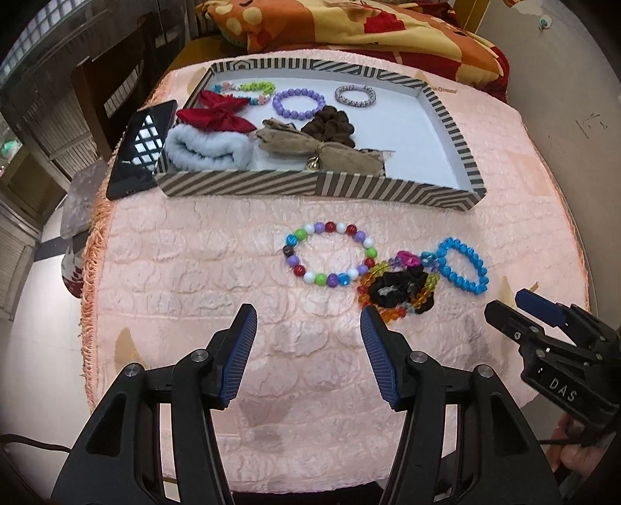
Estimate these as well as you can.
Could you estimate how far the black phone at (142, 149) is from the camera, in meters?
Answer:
around 0.214 m
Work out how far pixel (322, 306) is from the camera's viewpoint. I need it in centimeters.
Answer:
around 18.1 cm
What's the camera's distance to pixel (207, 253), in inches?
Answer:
around 7.4 in
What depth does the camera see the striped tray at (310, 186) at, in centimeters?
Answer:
around 19.7 cm
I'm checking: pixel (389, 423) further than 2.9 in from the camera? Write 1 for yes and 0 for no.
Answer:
1
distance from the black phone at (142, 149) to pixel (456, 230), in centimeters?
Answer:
around 36.6 cm
